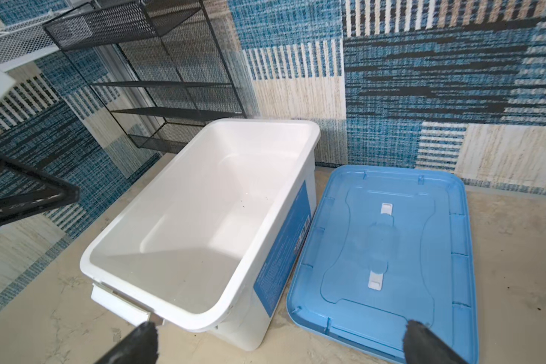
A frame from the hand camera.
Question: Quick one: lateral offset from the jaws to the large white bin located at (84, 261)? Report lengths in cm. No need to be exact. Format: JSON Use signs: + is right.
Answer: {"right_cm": -25}

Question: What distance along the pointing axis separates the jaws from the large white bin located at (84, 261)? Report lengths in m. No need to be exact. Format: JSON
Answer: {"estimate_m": 0.19}

